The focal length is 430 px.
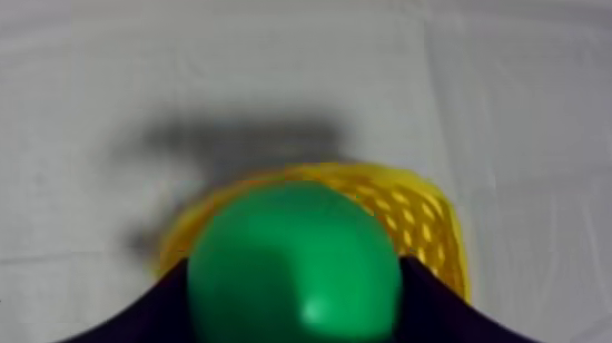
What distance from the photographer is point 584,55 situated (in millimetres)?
445

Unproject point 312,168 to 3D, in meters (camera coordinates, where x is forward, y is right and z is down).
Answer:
(0.252, 0.004, -0.002)

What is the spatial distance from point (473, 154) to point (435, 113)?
0.05 meters

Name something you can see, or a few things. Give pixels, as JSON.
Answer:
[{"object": "pear", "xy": [296, 290]}]

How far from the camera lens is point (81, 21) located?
0.34 metres

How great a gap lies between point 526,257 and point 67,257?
0.41m

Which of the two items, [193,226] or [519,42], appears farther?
[519,42]

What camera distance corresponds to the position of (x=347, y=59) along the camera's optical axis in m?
0.38

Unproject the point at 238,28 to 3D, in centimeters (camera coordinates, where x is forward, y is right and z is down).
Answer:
(36.3, -5.9, -12.6)

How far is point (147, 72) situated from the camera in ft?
1.12

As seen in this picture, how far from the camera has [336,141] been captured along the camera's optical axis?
358 millimetres

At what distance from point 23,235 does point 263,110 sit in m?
0.23

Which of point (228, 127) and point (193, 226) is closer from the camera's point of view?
point (193, 226)

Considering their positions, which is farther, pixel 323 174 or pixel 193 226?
pixel 323 174

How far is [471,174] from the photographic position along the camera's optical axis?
37.7 centimetres

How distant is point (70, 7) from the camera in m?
0.33

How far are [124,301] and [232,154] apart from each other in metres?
0.14

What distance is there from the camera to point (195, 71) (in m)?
0.35
